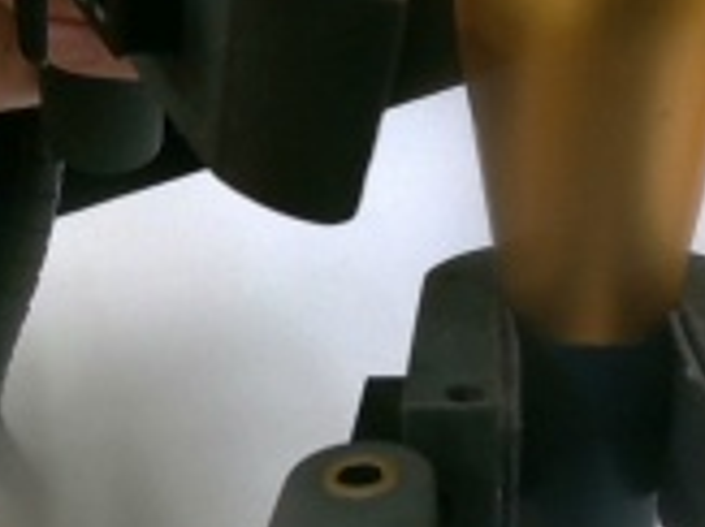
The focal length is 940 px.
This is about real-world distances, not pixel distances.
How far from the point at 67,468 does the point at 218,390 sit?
5.5 cm

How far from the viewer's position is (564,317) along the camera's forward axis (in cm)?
8.4

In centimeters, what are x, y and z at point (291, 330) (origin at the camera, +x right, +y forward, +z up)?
(-2.1, 36.6, -2.6)

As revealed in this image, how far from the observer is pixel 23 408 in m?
0.376

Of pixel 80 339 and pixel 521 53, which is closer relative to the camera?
pixel 521 53

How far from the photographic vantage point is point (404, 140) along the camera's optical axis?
1.568ft

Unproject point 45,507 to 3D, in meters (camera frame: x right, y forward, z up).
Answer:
(-0.097, 0.322, -0.079)

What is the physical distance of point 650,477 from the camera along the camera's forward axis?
8.8 centimetres

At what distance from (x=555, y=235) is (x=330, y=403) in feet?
0.811

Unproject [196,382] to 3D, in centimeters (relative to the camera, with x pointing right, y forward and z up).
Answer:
(-5.5, 35.6, -4.4)

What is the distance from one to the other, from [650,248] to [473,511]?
0.027 meters

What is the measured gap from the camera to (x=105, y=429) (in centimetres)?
34.7

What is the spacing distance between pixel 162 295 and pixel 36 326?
0.188 feet

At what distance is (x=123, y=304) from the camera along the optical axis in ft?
1.384

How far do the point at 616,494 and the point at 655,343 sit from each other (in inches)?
0.60

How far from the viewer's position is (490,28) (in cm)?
7.7

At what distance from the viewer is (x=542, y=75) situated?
0.075 meters

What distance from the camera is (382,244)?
39.8 cm
